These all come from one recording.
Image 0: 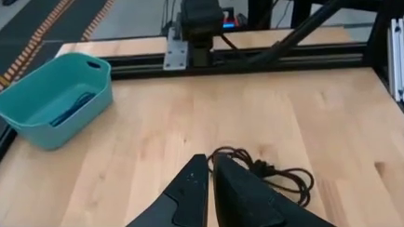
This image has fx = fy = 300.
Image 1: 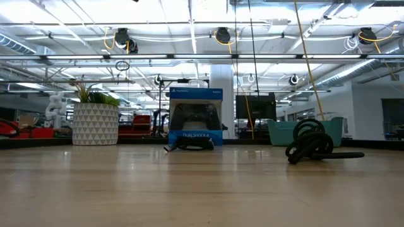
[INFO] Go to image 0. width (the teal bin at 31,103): 212 mm
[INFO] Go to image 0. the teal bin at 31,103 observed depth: 601 mm
